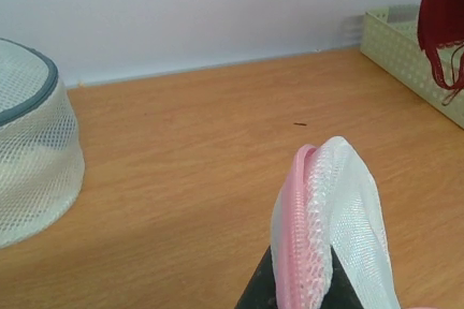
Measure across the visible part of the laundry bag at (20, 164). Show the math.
Physical size ≈ 17.6 cm
Edges: (20, 45), (20, 240)
Size in pixels = 240 - 45 = 195 px
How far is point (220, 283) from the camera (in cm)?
36.6
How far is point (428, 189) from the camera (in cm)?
51.3
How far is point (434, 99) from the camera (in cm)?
67.1
